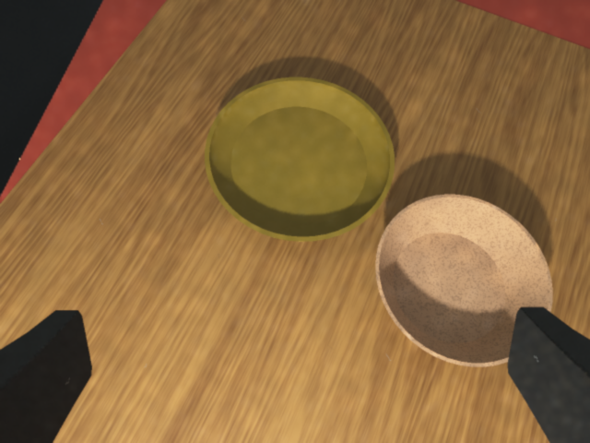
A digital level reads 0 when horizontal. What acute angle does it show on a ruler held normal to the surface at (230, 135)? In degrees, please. 54 deg
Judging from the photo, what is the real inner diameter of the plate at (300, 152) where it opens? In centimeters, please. 12.7 cm
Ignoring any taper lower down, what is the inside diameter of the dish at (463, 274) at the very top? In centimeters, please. 10.6 cm
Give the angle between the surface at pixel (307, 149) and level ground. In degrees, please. 0 deg
